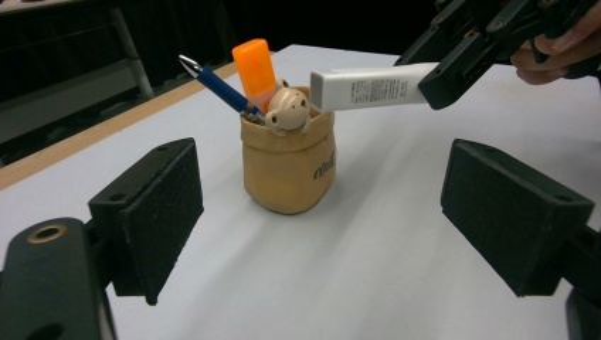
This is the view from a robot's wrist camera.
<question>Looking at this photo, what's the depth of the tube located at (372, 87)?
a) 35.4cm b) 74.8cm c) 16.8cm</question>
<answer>c</answer>
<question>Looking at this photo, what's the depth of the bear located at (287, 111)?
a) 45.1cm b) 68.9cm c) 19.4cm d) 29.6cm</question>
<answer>c</answer>
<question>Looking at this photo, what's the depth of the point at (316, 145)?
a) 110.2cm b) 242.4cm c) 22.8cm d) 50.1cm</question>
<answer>c</answer>
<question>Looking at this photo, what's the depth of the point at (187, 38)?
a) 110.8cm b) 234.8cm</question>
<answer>b</answer>
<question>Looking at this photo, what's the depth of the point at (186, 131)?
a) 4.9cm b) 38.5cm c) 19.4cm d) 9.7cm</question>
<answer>b</answer>
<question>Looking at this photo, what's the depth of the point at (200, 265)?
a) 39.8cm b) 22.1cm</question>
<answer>b</answer>
